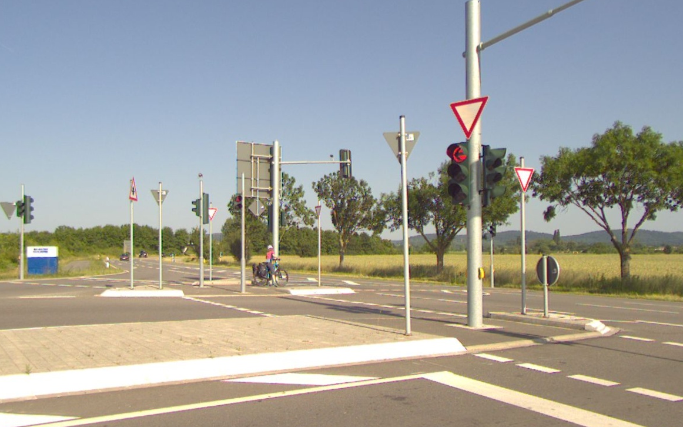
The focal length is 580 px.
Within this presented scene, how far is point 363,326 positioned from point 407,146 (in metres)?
2.84

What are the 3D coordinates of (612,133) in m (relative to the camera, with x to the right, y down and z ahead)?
(14.84, -4.23, 34.84)

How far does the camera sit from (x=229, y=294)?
1671cm

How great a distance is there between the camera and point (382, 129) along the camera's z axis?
30.1 ft

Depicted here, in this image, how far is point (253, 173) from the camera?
82.1ft

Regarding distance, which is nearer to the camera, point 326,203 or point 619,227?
point 619,227

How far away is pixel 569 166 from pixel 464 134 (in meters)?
26.1

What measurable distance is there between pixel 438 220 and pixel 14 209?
33.2 metres

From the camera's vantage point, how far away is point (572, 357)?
810cm

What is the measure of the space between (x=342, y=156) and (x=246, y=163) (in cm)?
507

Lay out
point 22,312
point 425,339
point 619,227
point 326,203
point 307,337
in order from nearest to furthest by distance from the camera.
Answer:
1. point 307,337
2. point 425,339
3. point 22,312
4. point 619,227
5. point 326,203

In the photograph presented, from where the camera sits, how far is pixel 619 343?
9440 millimetres

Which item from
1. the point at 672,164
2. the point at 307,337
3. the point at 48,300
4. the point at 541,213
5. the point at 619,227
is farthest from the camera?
the point at 541,213

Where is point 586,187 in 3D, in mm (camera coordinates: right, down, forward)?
(15966, -1597, 41033)

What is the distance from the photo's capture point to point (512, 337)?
961cm

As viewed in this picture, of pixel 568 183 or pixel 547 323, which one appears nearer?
pixel 547 323

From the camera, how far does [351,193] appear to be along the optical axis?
60.3 meters

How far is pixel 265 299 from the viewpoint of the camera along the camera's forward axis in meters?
15.7

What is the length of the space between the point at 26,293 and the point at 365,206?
1745 inches

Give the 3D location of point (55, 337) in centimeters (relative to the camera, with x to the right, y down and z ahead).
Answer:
(-379, 157, 719)

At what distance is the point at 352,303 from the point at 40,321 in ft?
25.3

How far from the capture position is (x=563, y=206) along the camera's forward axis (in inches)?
1559

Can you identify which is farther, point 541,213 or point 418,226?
point 418,226
